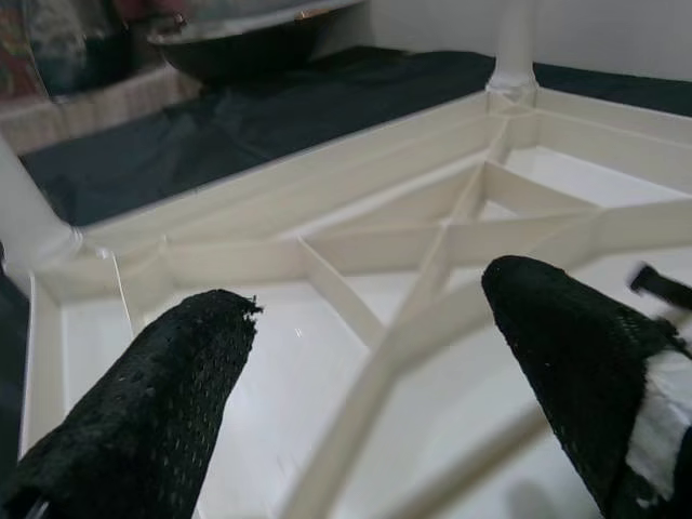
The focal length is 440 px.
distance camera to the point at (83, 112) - 91.8 centimetres
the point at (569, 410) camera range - 7.6 centimetres
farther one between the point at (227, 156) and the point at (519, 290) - the point at (227, 156)
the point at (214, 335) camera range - 8.0 centimetres
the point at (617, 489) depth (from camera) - 6.6 centimetres
